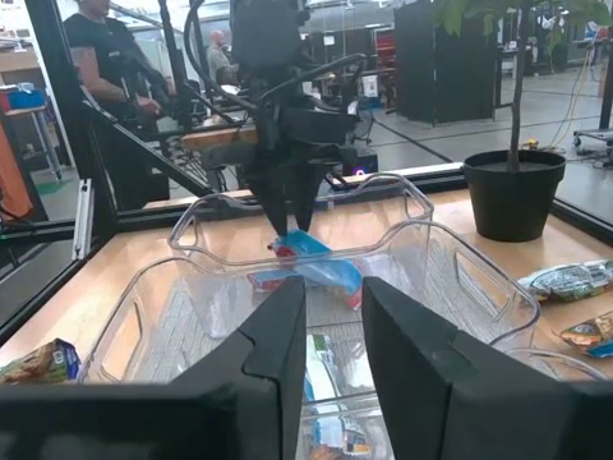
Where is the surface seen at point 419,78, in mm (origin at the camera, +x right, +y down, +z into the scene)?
(1369, -1839, 4976)

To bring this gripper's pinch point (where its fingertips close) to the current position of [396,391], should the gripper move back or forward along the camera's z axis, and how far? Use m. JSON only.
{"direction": "back", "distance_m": 0.029}

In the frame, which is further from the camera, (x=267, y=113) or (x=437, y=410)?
(x=267, y=113)

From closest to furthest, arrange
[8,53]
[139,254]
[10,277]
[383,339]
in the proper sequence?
[383,339], [139,254], [10,277], [8,53]

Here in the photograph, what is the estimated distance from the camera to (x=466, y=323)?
1.229ft

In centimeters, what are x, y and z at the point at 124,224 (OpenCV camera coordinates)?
(-33.8, -1.1, 75.3)

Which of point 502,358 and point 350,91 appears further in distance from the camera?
point 350,91

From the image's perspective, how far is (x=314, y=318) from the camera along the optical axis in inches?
15.81

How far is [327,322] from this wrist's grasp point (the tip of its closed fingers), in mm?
297

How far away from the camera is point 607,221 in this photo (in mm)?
516

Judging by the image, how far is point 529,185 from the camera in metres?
0.487

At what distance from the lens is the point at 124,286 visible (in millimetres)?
544

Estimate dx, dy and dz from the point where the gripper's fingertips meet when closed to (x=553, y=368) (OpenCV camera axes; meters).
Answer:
(0.179, 0.087, 0.203)

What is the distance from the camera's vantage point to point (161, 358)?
14.76 inches

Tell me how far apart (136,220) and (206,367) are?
2.486 feet

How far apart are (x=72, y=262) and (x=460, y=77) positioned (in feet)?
16.926

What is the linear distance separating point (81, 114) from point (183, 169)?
0.188 metres

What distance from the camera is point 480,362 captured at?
6.2 cm

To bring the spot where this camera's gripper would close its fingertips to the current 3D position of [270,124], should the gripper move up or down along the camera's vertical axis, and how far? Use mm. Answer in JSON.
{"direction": "up", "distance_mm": 115}

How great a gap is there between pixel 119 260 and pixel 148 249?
0.046 m

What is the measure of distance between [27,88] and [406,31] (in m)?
4.143

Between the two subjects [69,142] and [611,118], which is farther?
[611,118]

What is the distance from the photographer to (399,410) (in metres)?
0.080

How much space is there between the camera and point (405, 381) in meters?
0.076

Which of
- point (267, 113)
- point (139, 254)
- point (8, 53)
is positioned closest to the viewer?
point (267, 113)

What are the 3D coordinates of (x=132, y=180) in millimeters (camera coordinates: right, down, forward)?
(-347, -98, 808)

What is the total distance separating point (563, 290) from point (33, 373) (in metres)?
0.483
